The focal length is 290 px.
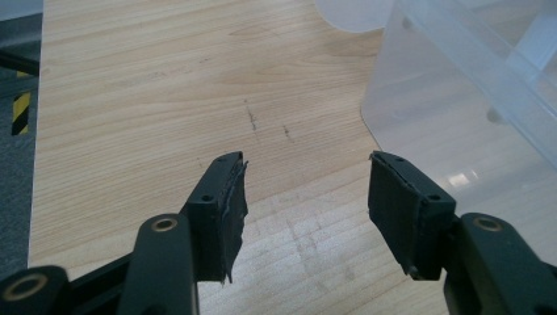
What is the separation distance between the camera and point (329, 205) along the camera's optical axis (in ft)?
0.580

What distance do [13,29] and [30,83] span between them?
0.286m

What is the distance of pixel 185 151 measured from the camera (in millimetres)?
197

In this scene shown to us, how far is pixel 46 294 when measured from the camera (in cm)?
5.0

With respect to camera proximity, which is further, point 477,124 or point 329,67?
point 329,67

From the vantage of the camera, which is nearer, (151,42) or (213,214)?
(213,214)

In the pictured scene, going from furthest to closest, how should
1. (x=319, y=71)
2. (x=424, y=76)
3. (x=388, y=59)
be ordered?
(x=319, y=71), (x=388, y=59), (x=424, y=76)

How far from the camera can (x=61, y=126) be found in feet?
0.682

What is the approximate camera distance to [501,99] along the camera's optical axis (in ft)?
0.324

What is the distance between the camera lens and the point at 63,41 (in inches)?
10.01

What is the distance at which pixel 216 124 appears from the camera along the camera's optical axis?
20.9 centimetres

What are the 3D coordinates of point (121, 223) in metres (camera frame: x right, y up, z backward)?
(-0.095, -0.041, -0.172)

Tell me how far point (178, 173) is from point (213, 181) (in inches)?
4.59

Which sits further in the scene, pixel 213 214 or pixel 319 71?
pixel 319 71

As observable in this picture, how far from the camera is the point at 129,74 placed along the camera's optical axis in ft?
0.768

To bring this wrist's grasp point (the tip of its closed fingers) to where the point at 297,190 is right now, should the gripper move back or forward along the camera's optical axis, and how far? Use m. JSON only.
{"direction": "forward", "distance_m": 0.068}

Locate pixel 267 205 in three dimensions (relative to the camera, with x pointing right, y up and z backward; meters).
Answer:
(-0.007, -0.030, -0.177)

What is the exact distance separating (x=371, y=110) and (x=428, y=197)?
134 millimetres

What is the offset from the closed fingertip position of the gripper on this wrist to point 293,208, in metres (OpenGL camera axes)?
(-0.001, -0.024, -0.063)

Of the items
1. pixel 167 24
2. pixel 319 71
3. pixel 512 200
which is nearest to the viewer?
pixel 512 200

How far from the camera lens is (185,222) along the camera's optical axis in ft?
0.226

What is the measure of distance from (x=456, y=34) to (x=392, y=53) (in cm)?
5.0

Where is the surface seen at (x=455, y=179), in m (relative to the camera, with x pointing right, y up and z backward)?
(0.089, -0.011, -0.143)

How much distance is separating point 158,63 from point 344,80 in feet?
0.512

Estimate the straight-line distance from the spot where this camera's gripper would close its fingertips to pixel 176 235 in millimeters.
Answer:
60

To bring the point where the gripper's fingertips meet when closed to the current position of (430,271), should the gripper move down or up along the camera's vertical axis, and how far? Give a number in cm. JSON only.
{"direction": "down", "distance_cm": 2.3}

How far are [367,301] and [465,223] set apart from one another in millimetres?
104
